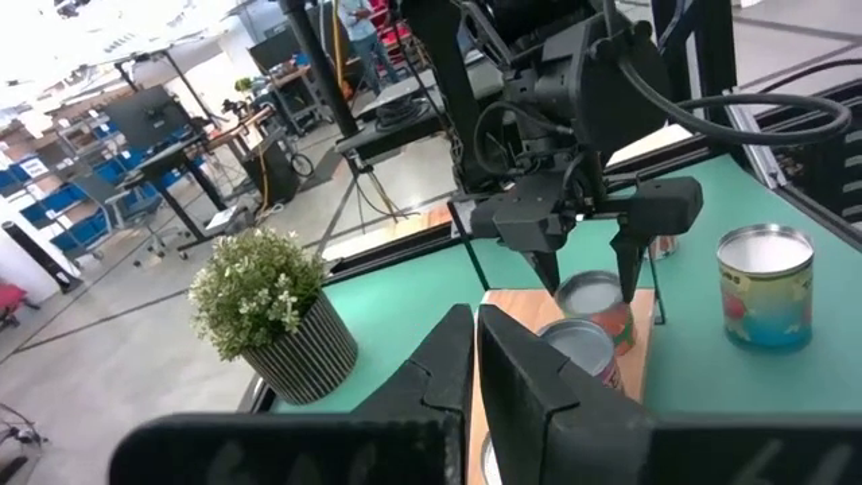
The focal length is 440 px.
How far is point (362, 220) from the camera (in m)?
3.326
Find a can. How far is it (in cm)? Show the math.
Pixel: (764, 249)
Edges: (765, 224), (765, 346)
Size in the image = 346 - 224 = 122 px
True size ≈ 10.8 cm
Distance = focal length * true size / size in the image = 440 * 10.8 / 122 = 39.0 cm
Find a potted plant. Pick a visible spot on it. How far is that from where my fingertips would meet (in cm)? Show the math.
Where the fingertips would meet: at (475, 323), depth ≈ 11.0 cm
Potted plant: at (267, 318), depth ≈ 51.0 cm
Forward = object depth - fingertip depth = 51.0 - 11.0 = 40.0 cm
Right of the fingertips ≈ -20.6 cm
Down from the fingertips ≈ 6.5 cm
Distance = sqrt(forward^2 + right^2 + down^2) = sqrt(40.0^2 + (-20.6)^2 + 6.5^2) = 45.5 cm
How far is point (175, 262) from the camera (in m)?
4.394
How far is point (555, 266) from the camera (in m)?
0.414
